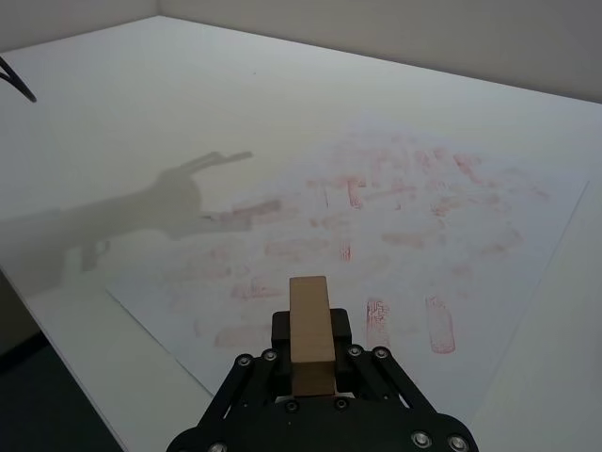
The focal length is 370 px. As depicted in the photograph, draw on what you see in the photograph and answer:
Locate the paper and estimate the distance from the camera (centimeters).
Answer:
(396, 207), 27.6 centimeters

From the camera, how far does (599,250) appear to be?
0.776 feet

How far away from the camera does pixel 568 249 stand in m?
0.238

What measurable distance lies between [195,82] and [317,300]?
412 mm

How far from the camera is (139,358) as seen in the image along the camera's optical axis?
0.188m

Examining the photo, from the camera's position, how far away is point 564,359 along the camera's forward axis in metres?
0.183

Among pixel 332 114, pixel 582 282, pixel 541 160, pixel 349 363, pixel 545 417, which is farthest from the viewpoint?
pixel 332 114

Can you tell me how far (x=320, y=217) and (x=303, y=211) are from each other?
1.4 centimetres

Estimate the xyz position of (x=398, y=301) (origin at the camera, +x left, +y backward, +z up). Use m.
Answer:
(-0.057, -0.212, -0.043)

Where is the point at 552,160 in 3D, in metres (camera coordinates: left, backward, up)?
(-0.215, -0.311, 0.056)

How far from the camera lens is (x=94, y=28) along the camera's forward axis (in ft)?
2.280

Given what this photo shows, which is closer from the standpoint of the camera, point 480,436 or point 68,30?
point 480,436

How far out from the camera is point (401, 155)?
32.8 cm

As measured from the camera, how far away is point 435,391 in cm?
17.2

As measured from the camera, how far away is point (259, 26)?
61.4cm

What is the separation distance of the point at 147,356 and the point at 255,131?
0.809 ft

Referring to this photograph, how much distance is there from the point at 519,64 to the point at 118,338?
1.539ft

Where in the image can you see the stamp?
(311, 330)

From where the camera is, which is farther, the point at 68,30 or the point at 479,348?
the point at 68,30
